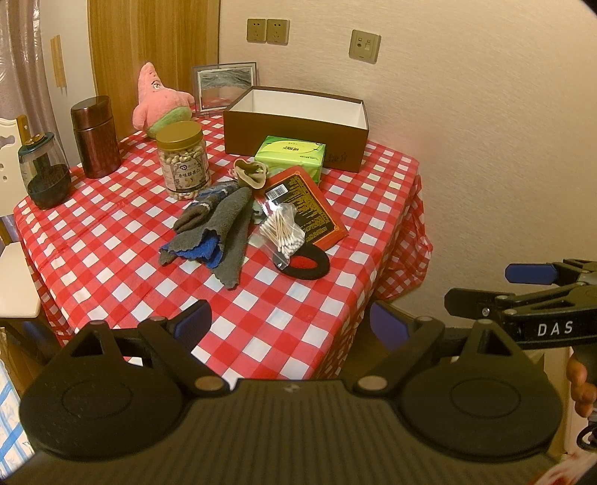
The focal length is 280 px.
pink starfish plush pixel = (157,99)
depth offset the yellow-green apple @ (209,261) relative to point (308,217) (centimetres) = not in the image
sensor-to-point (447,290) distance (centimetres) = 94.8
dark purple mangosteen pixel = not in this picture
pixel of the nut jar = (183,164)
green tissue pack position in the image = (291,155)
